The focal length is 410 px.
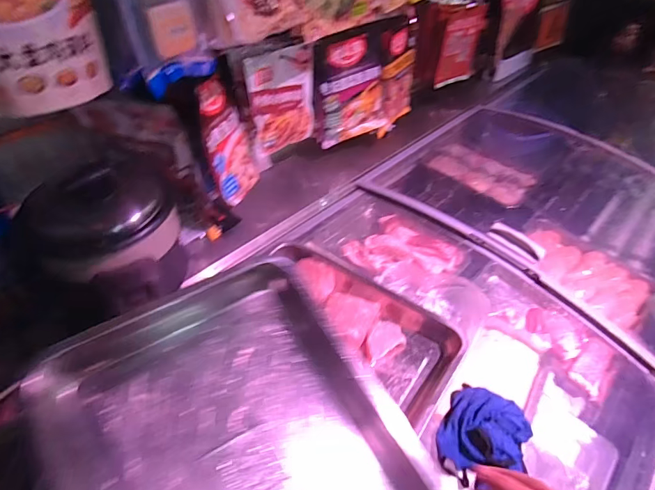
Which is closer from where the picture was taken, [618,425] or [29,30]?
[29,30]

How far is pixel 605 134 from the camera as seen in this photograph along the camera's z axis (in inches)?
66.64

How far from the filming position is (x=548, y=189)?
1498mm

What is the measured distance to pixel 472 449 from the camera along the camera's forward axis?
1.855ft

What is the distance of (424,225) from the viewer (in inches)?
48.10

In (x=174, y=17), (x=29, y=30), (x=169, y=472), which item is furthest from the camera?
(x=174, y=17)

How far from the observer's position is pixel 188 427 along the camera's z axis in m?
0.42

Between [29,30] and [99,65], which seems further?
[99,65]

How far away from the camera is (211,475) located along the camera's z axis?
404 mm

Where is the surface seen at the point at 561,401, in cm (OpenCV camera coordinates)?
(52.0, 34.9, 92.1)

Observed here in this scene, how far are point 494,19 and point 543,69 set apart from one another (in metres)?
0.55

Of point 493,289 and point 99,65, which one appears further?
point 493,289

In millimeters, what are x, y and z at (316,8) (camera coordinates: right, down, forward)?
(-19, -383, 672)

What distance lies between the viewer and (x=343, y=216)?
125.9 cm

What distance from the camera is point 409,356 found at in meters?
0.66

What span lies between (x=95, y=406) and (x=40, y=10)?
41.9 centimetres

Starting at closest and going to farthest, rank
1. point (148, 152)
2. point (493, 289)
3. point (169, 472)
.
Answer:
point (169, 472), point (148, 152), point (493, 289)

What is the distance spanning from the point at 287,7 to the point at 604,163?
137.0 cm

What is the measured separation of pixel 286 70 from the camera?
78.9cm

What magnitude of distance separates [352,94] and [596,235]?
971 millimetres

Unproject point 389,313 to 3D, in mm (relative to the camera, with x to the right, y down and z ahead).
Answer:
(108, 119, 721)

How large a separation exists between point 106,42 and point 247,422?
19.35 inches

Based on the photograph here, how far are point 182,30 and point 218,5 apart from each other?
0.217 ft
